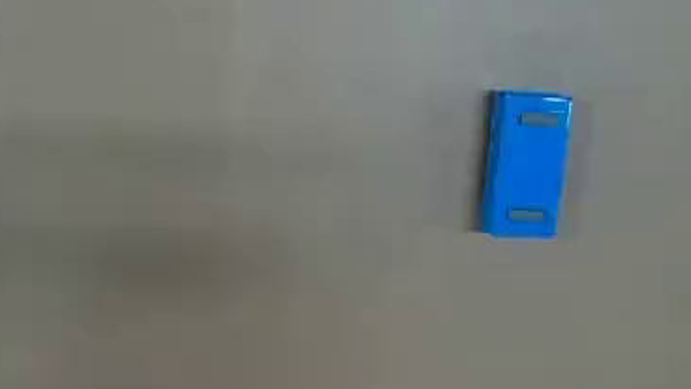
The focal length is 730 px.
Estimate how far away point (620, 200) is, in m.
0.570
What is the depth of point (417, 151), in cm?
57.0
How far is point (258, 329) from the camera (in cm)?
59.5
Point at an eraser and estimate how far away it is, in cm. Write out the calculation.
Position in the image: (526, 164)
Edges: (521, 237), (529, 90)
Span in the image = √((529 - 521)² + (237 - 90)²) = 147 px
Real span ≈ 10.9 cm
Distance from the camera = focal length · real span / span in the image = 730 · 10.9 / 147 = 54.1 cm
